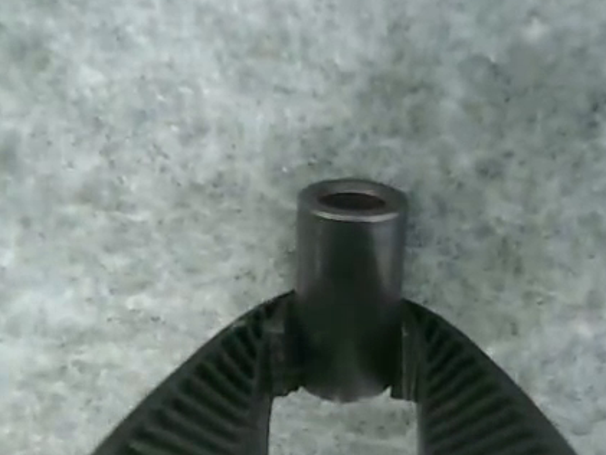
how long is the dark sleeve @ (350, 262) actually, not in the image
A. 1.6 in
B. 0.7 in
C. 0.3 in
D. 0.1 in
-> A
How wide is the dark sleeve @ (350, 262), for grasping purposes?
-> 0.7 in
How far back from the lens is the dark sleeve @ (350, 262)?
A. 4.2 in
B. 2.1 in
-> A
